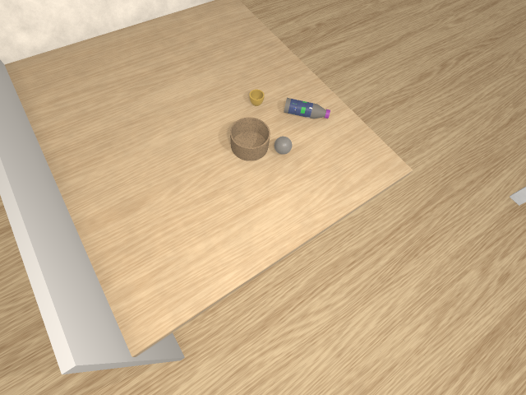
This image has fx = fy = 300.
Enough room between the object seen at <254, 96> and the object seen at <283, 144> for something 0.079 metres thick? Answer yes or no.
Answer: yes
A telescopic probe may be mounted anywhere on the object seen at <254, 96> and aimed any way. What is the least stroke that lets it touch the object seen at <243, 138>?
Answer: 0.103 metres
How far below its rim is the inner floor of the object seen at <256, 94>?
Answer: 0.034 metres
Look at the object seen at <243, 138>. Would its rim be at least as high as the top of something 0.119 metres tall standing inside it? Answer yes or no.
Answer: no
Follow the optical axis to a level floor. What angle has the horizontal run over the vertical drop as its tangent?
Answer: 28°
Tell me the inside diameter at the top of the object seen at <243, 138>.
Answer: 0.115 metres
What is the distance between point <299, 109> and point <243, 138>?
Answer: 0.216 metres
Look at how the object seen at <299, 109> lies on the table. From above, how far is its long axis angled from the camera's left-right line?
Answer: 12°
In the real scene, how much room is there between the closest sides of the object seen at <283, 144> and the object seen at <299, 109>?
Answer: 0.121 metres
